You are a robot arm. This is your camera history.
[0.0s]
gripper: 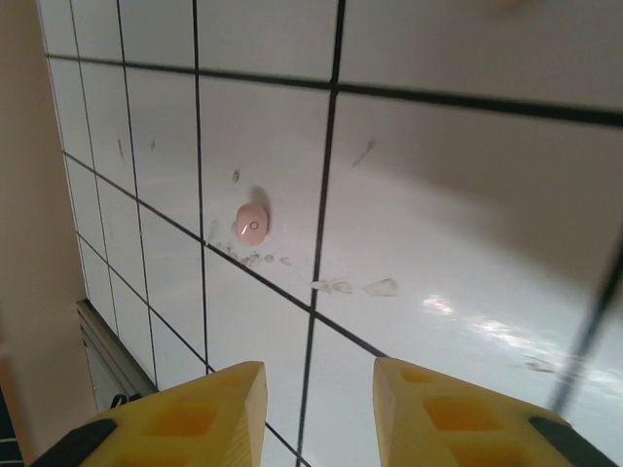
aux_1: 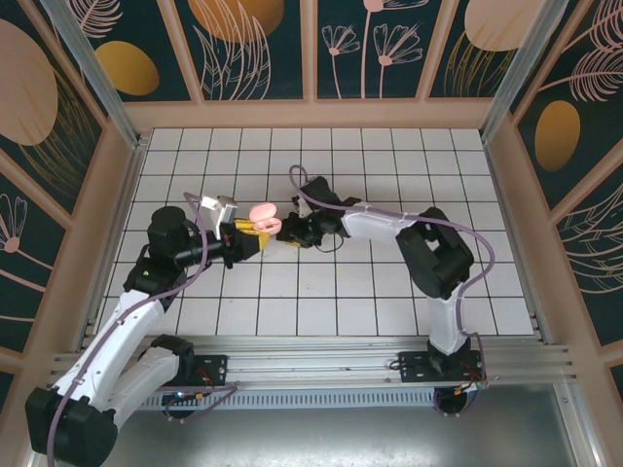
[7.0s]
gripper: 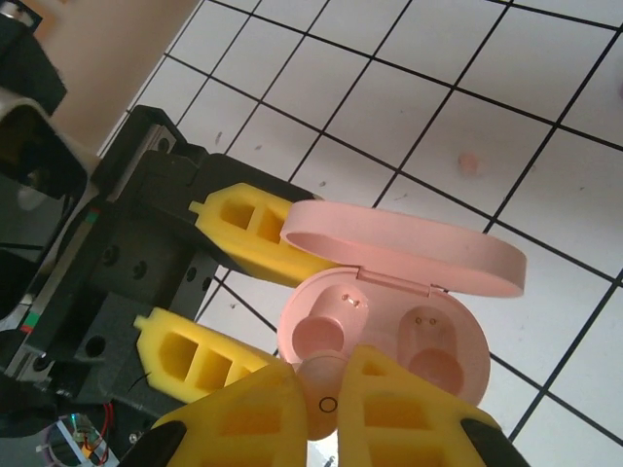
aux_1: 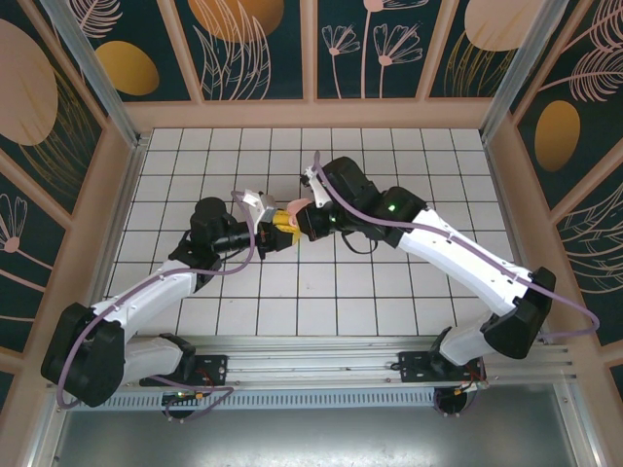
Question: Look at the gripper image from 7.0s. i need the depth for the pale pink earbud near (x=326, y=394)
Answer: About 7.9 cm.

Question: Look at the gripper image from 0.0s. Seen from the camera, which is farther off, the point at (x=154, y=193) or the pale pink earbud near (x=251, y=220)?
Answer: the point at (x=154, y=193)

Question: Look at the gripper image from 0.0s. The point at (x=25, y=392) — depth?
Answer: It's about 56.6 cm away.

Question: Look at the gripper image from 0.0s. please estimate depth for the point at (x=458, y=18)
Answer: I'd estimate 10.7 cm.

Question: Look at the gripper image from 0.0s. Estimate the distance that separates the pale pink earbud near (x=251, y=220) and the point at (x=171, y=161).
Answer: Estimated: 10.0 cm.

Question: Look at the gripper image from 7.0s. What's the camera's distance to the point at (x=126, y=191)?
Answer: I'd say 12.3 cm.

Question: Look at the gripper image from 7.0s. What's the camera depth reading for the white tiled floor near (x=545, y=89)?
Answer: It's 34.6 cm away.

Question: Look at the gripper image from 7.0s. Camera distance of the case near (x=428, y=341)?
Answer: I'd estimate 10.8 cm.

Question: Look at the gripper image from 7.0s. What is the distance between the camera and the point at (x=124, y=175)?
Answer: I'd estimate 13.0 cm.

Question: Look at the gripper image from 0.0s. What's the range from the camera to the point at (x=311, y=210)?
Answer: That's 16.8 cm.

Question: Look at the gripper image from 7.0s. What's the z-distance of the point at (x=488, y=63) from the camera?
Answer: Estimated at 37.2 cm.

